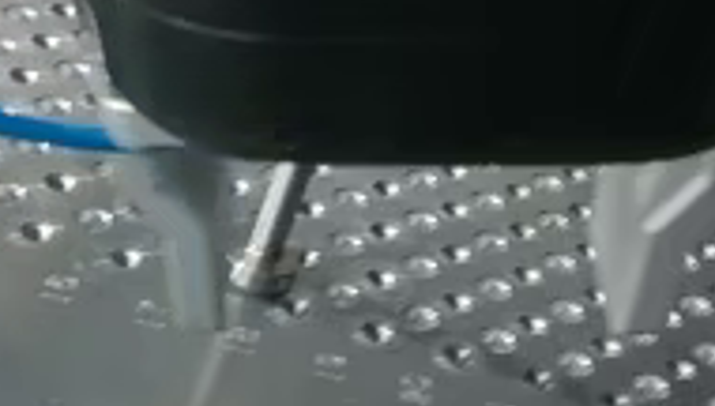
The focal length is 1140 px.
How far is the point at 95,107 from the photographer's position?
0.978 ft

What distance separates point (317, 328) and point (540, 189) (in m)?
0.109

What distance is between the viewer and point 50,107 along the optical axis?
11.50 inches

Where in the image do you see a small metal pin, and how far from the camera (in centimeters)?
(276, 223), 25.4 centimeters

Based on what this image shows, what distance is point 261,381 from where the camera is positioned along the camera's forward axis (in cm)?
23.7

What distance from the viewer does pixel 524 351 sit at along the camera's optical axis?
0.275 meters

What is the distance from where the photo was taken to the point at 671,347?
11.68 inches

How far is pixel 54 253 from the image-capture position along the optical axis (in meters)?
0.246

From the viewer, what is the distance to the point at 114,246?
0.838ft

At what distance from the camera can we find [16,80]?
0.294 meters

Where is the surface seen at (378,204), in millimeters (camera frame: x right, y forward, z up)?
(5, 304, -1)

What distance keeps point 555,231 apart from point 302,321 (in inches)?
3.81

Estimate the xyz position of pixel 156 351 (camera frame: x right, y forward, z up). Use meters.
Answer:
(-0.041, 0.234, -0.031)

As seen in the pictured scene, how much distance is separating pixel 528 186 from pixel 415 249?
0.059m
